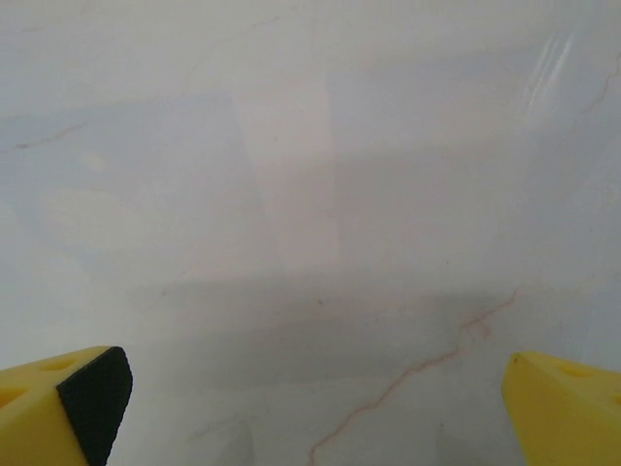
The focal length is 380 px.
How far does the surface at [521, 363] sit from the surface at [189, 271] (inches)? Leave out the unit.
5.5
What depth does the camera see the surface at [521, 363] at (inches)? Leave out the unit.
3.4
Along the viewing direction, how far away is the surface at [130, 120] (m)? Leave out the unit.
0.250
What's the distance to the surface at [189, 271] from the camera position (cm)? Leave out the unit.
17.9
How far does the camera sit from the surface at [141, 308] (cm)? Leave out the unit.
17.0
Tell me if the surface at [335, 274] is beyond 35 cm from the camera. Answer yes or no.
No.
